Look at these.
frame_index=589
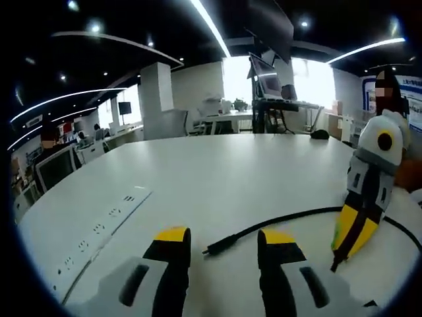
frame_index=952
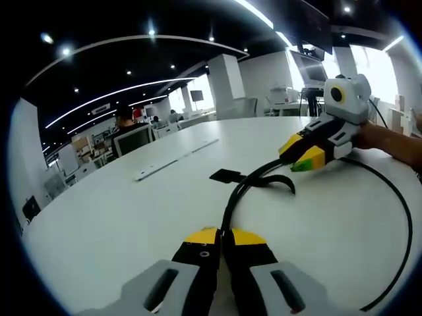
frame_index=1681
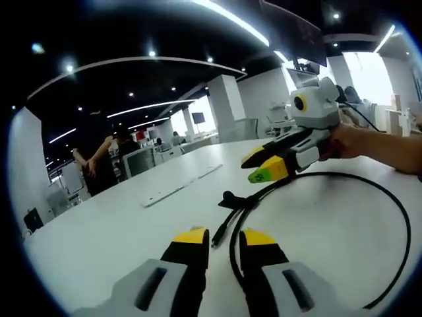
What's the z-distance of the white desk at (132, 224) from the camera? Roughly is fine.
221 millimetres
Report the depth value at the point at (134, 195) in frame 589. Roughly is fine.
218 millimetres
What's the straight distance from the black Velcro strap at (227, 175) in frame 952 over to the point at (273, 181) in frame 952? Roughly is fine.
82 millimetres
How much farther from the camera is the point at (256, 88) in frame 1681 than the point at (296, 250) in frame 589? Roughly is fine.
4385 millimetres
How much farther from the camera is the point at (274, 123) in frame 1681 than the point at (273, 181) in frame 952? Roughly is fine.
1955 millimetres
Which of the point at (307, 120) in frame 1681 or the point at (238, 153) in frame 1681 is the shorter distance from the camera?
The point at (307, 120) in frame 1681
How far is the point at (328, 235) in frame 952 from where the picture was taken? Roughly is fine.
85 millimetres
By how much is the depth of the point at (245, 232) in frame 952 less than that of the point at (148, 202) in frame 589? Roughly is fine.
105 millimetres
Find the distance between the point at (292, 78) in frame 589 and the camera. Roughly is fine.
3519 millimetres
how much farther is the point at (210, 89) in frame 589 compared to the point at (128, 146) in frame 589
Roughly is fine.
3510 millimetres
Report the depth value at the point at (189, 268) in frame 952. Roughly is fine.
52 millimetres
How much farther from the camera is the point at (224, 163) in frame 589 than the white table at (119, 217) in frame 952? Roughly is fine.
155 millimetres
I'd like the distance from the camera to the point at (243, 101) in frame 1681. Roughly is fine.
4911 millimetres
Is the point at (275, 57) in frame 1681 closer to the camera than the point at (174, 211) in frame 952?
No
